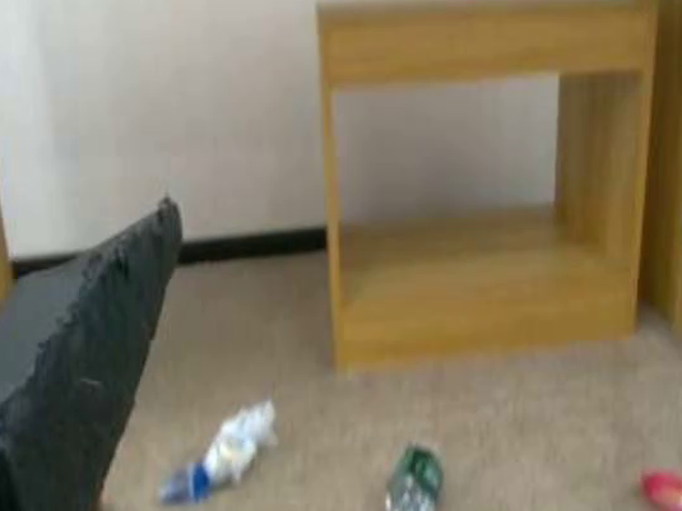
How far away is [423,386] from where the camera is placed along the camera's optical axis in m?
1.068

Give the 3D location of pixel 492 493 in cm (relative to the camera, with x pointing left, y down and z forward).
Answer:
(-21.5, 25.1, 85.1)

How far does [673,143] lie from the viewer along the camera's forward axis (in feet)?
3.628

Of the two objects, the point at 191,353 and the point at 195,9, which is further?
the point at 195,9

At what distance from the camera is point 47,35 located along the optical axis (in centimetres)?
145.1

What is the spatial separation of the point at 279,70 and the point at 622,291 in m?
0.865

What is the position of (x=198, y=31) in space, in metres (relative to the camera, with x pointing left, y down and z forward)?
(0.333, -0.399, 1.464)

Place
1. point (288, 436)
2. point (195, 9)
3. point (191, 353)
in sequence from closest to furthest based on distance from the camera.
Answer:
point (288, 436) < point (191, 353) < point (195, 9)

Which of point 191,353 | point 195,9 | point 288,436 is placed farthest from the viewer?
point 195,9

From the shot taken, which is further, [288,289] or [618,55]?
[288,289]

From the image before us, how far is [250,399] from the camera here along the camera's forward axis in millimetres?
1087

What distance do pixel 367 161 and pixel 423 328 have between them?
19.69 inches

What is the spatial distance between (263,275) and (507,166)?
0.654 meters

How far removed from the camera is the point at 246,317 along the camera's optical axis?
1.325 m

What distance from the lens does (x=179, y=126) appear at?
59.45 inches

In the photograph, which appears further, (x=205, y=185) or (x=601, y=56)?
(x=205, y=185)

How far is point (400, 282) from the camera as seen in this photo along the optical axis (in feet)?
3.967

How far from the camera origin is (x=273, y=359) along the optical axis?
3.865 ft

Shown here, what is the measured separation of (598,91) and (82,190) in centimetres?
120.4

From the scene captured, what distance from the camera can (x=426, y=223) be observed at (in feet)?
4.715

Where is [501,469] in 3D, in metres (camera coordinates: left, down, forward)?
(-0.238, 0.236, 0.891)

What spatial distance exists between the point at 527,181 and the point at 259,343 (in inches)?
30.46

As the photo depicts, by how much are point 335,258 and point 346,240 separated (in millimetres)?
308
